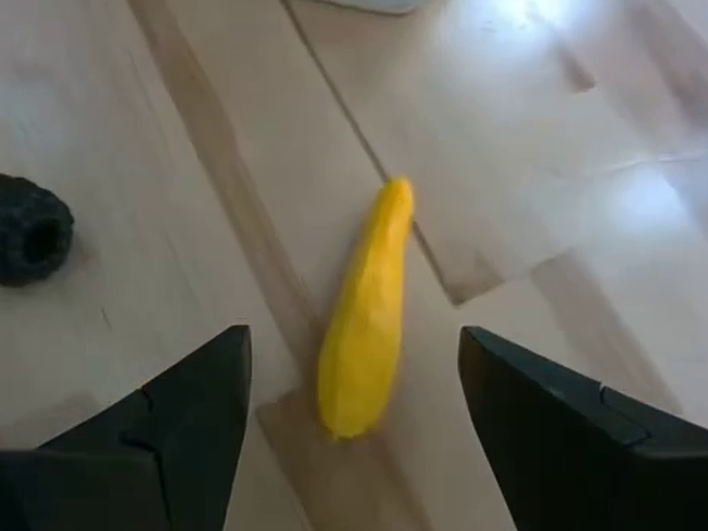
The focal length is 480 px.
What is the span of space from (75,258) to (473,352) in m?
0.094

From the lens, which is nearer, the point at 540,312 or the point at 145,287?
the point at 145,287

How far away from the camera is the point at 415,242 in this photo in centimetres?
13.2

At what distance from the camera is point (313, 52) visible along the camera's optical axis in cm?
14.6

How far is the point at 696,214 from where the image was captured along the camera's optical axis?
15.7cm

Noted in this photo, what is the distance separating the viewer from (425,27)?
158 millimetres

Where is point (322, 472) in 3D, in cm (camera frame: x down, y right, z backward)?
(4.6, -0.7, -10.9)

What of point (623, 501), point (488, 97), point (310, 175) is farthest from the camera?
point (488, 97)

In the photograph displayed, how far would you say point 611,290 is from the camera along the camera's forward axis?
141 millimetres

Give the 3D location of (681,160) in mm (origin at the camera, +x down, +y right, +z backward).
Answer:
(-34, 105, -163)

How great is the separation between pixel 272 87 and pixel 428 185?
0.053 m

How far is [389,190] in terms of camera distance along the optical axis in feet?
0.415

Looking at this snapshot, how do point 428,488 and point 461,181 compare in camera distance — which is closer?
point 428,488

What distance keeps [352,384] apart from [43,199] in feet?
0.252

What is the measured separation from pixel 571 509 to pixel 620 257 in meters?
0.094

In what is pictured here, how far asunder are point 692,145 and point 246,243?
0.489ft

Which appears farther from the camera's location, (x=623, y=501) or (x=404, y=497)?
(x=404, y=497)

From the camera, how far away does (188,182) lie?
124 mm

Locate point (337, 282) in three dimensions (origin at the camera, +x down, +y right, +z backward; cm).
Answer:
(0.4, -0.4, -12.4)

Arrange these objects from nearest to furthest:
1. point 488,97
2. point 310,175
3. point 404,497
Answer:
point 404,497, point 310,175, point 488,97

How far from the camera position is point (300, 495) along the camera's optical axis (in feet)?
0.348

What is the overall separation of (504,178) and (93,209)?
11.2 cm

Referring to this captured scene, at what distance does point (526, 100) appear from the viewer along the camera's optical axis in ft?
0.515
